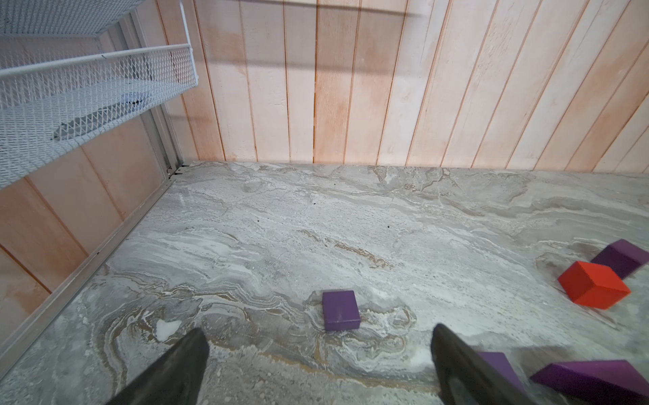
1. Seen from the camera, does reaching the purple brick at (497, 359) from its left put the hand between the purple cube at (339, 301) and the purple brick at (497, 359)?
yes
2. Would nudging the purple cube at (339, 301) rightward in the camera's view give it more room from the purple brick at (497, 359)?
no
